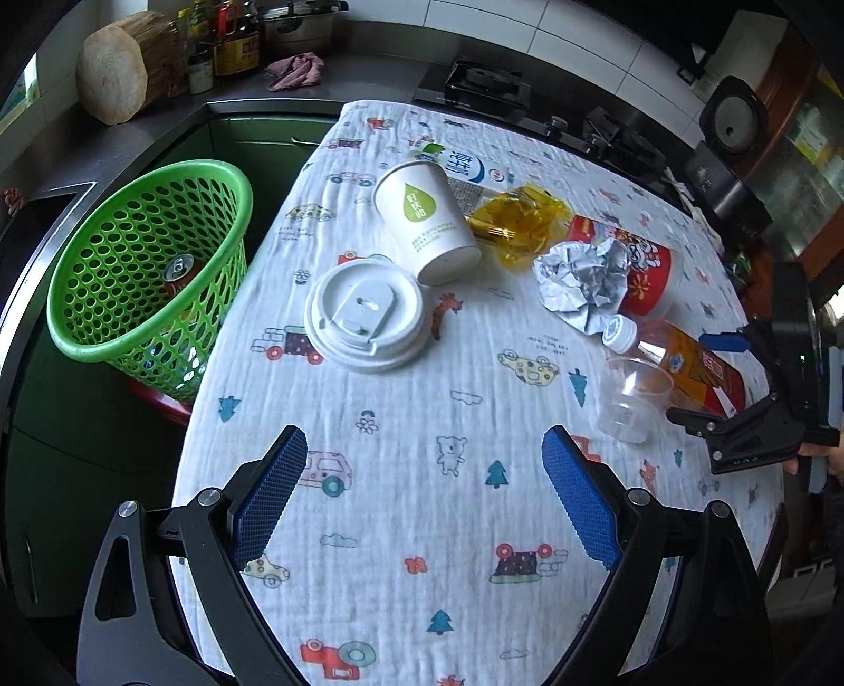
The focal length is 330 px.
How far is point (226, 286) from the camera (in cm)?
25.6
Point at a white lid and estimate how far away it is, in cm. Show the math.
Position in the image: (364, 311)
Opposite edges: (306, 332), (423, 301)
Span in pixels = √((423 − 306)² + (332 − 301)²) = 121 px
True span ≈ 8.4 cm
Depth = focal length × true span / span in pixels = 330 × 8.4 / 121 = 22.9 cm
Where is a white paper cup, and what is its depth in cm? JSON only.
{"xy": [414, 198], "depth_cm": 22.3}
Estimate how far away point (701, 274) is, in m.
0.407
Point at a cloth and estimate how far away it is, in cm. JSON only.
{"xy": [409, 555], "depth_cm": 16.4}
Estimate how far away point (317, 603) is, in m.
0.136
